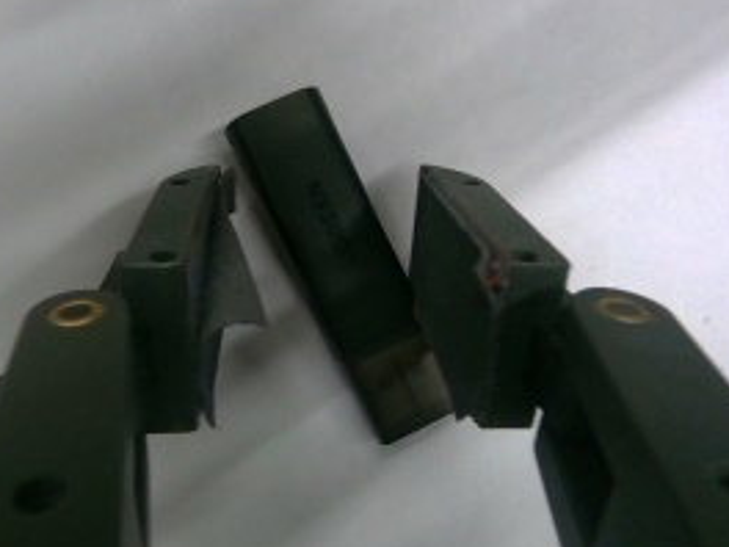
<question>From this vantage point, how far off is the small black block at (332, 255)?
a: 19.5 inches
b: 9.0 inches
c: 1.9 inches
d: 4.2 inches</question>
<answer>d: 4.2 inches</answer>
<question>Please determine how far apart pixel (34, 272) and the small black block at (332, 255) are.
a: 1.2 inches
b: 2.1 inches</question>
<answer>b: 2.1 inches</answer>
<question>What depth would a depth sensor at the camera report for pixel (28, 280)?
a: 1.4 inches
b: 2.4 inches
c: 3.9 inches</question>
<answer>c: 3.9 inches</answer>
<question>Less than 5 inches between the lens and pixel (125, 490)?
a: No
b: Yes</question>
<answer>b: Yes</answer>
